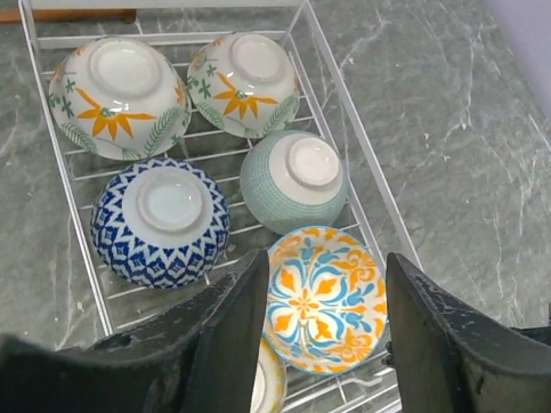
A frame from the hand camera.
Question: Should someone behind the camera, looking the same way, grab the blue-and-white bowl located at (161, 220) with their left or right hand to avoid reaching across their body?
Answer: Left

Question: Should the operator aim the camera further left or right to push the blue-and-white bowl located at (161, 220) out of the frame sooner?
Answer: Right

